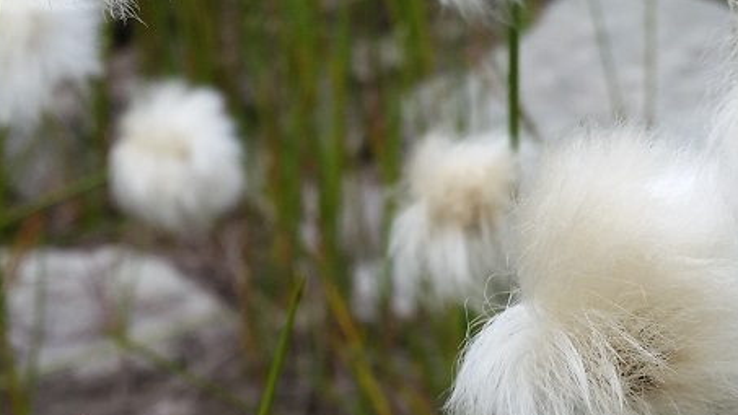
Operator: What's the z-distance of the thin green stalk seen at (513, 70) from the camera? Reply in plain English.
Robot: Roughly 0.259 meters from the viewpoint.
